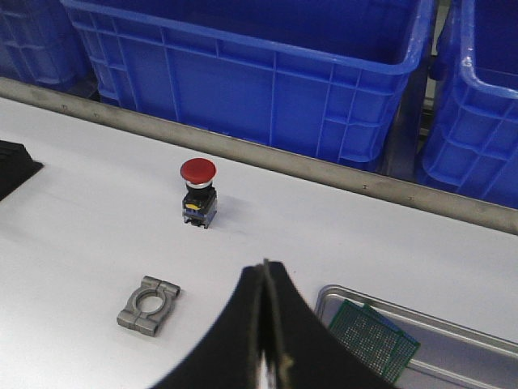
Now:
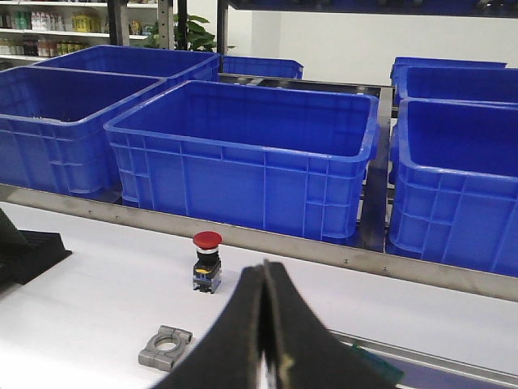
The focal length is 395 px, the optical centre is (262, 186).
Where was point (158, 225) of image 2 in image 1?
[144, 128]
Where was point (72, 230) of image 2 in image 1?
[44, 132]
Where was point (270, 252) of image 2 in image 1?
[276, 170]
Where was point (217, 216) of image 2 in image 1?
[213, 124]
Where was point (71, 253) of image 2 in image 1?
[42, 166]
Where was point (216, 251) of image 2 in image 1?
[209, 184]
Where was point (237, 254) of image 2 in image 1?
[236, 171]
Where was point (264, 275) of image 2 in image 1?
on the gripper
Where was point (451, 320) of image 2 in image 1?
[482, 271]
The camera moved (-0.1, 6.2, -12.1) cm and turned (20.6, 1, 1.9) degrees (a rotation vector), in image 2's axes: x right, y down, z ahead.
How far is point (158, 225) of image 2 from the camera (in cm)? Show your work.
Same point in image 1: (144, 128)
Lens distortion: small
Corrected for the turn = (144, 128) rotated by (-20.6, -1, -1.9) degrees = (135, 276)
Disparity in y = 276 - 225 = 51 px
Pixels from centre = 276 - 186 = 90 px
Depth = (focal length × move down - pixels from centre × move ahead) / disparity = (395 × 6.2 - 90 × (-12.1)) / 51 = (2449 - (-1089)) / 51 = 3538 / 51 = 69.4 cm
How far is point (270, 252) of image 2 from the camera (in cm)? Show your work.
Same point in image 1: (276, 170)
Lens distortion: small
Corrected for the turn = (276, 170) rotated by (-20.6, -1, -1.9) degrees = (271, 316)
Disparity in y = 316 - 252 = 64 px
Pixels from centre = 316 - 186 = 130 px
Depth = (focal length × move down - pixels from centre × move ahead) / disparity = (395 × 6.2 - 130 × (-12.1)) / 64 = (2449 - (-1573)) / 64 = 4022 / 64 = 62.8 cm
